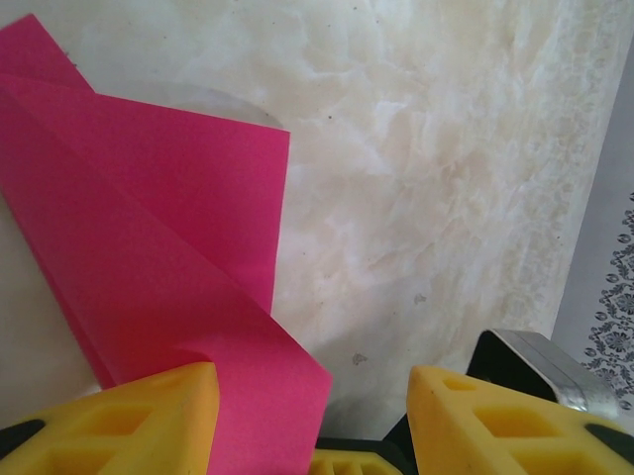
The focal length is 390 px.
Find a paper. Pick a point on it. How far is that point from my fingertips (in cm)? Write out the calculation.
Where the fingertips would meet: pixel (313, 383), depth: about 9.4 cm
Paper: pixel (146, 207), depth: about 8.4 cm
Forward = object depth - fingertip depth = 8.4 - 9.4 = -1.0 cm
Right of the fingertips: about -3.7 cm
Down from the fingertips: about -4.2 cm
Straight-line distance = sqrt(forward^2 + right^2 + down^2) = sqrt((-1.0)^2 + (-3.7)^2 + (-4.2)^2) = 5.7 cm
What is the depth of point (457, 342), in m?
0.270
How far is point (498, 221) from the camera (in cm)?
27.3
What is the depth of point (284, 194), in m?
0.122
